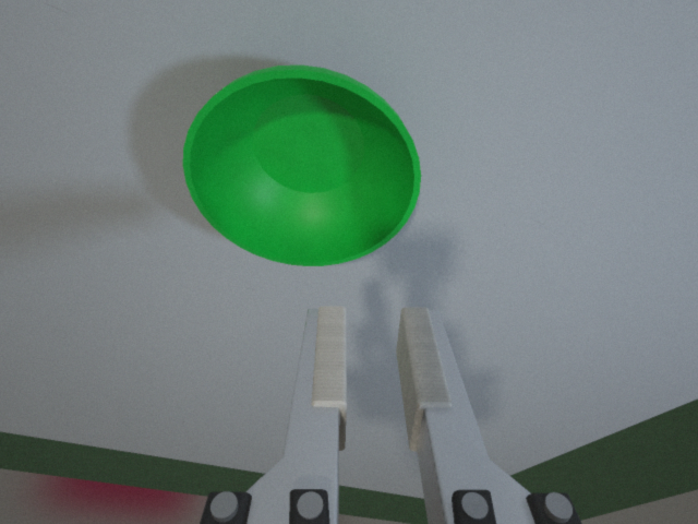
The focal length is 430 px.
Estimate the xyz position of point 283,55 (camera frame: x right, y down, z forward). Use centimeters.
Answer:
(-2.9, -9.0, 18.7)

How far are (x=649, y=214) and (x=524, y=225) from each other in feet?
0.23

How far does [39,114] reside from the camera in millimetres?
208

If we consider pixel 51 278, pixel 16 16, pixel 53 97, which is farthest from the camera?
pixel 51 278

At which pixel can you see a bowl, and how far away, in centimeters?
[302,166], 22.4 centimeters

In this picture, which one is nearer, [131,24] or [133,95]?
[131,24]

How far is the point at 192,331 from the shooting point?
34.5 cm

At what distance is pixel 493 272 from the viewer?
0.949 feet

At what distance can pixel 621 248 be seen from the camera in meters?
0.27

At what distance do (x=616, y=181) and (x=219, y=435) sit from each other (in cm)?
47.2

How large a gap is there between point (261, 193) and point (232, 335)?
6.32 inches

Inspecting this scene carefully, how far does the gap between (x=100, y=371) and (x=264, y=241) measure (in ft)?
0.89

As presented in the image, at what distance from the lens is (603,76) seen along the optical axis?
7.58 inches

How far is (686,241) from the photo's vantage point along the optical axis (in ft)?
0.88

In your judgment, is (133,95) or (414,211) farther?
(414,211)

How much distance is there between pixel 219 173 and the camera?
8.28 inches

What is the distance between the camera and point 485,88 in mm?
197

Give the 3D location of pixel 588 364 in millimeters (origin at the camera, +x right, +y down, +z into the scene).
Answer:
(211, 90, 376)
